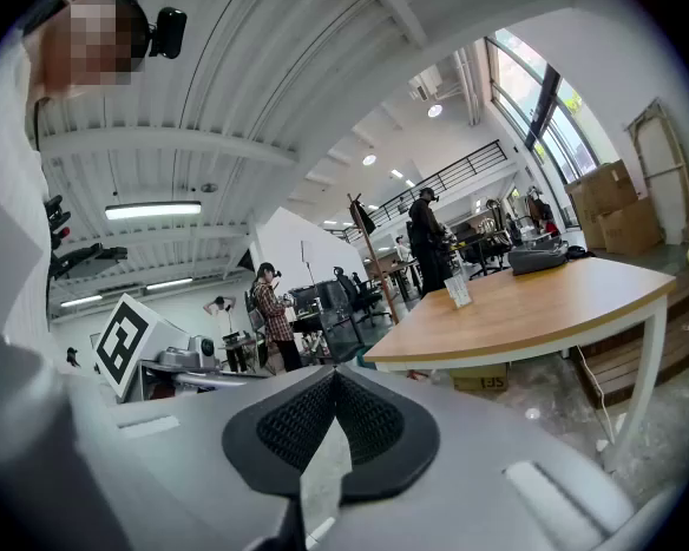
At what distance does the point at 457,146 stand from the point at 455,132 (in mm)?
502

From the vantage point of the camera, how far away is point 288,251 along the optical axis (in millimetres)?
3492

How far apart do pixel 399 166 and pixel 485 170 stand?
3070 millimetres

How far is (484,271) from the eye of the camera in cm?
192.2

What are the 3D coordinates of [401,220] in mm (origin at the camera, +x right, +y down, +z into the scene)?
(2034, -1959, 6014)

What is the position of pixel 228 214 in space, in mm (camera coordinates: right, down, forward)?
(-1991, -1060, 2626)

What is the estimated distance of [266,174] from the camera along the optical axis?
2164mm

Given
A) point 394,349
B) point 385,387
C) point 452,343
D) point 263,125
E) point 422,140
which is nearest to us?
point 385,387

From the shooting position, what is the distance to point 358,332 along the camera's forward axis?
203.6cm

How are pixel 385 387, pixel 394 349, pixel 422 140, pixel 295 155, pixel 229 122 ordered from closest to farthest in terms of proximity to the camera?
pixel 385 387
pixel 394 349
pixel 229 122
pixel 295 155
pixel 422 140

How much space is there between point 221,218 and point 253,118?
75.97 inches

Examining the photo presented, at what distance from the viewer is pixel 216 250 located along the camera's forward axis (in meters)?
3.60

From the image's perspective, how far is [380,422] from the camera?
6.3 cm

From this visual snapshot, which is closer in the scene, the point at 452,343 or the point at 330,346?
the point at 452,343

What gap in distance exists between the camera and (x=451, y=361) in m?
0.44

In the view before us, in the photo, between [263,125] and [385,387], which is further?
[263,125]

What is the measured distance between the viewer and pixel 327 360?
6.500 feet

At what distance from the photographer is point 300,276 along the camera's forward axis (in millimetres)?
3580

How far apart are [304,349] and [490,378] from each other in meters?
2.14

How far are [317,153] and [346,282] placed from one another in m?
2.02

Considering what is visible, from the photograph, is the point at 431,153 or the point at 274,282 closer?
the point at 274,282

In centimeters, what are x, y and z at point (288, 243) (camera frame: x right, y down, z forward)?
(-116.8, -66.7, 357.4)

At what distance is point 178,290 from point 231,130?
414.6 cm
